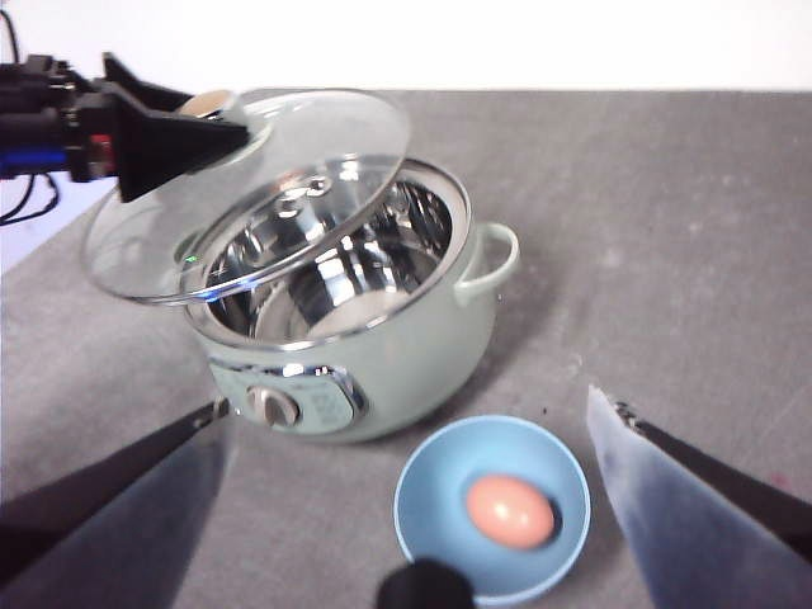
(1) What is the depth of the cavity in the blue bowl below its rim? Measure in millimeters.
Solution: 46 mm.
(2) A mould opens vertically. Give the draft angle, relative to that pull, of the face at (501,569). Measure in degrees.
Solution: 78°.
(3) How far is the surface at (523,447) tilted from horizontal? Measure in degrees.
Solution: 67°.
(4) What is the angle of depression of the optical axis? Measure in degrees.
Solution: 43°.
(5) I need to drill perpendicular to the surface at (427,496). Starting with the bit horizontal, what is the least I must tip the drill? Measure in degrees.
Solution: 27°.
